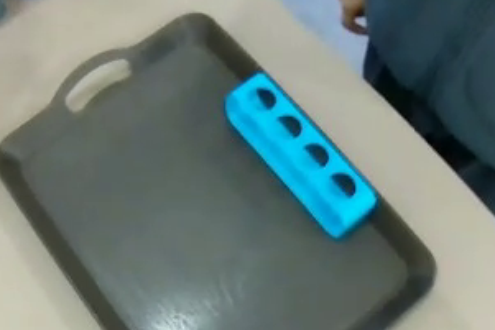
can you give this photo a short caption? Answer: blue holder on a dark tray
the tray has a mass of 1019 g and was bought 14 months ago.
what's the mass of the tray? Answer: 1019 g
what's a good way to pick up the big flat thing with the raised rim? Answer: lift from both ends, keeping it level
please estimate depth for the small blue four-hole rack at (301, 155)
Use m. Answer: 0.554 m
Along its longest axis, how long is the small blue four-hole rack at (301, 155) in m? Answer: 0.175 m
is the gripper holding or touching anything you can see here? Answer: no, nothing visible
